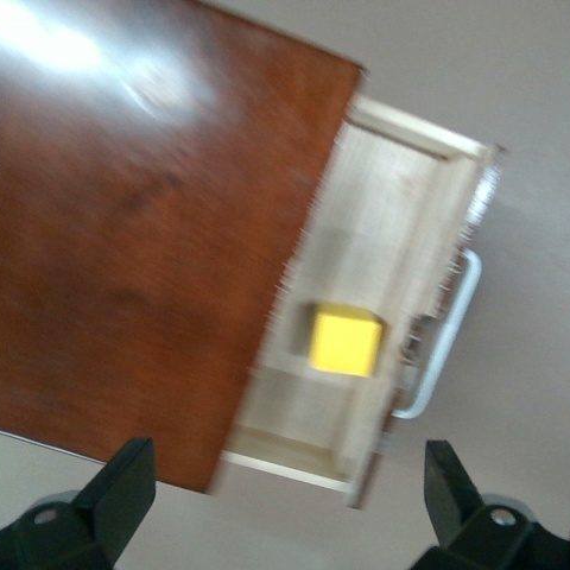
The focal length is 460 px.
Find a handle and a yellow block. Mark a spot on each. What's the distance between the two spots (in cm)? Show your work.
Handle: at (472, 272), depth ≈ 42.0 cm
Yellow block: at (347, 331), depth ≈ 39.0 cm
Gap in the image plane ≈ 12.7 cm
Depth gap = 42.0 - 39.0 = 3.0 cm
Distance = √(gap in the image plane² + depth gap²) = √(12.7² + 3.0²) = 13.0 cm
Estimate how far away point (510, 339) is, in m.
0.573
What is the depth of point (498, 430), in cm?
59.7
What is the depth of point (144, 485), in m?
0.142
